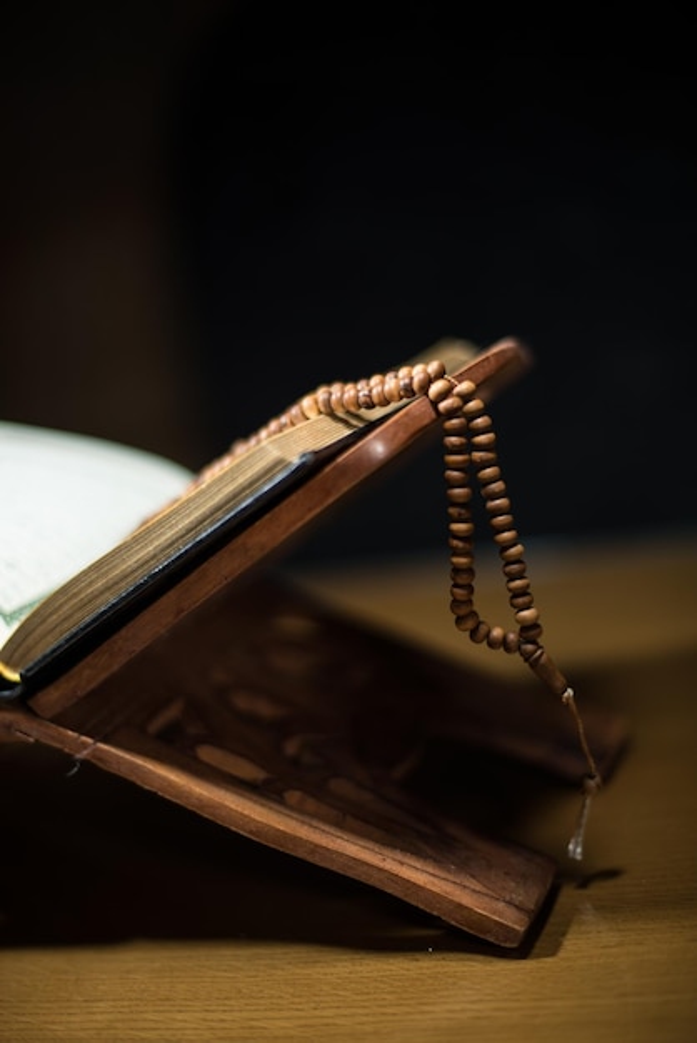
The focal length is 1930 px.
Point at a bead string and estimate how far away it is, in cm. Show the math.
Location: (461, 525)
Opposite edges: (381, 375), (581, 855)
Span in pixels = √((581 − 381)² + (855 − 375)²) = 520 px
Actual span ≈ 19.0 cm
Distance = focal length × actual span ÷ span in pixels = 1930 × 19.0 ÷ 520 = 70.5 cm
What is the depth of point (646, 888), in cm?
74.9
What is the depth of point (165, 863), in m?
0.804
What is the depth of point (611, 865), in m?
0.773
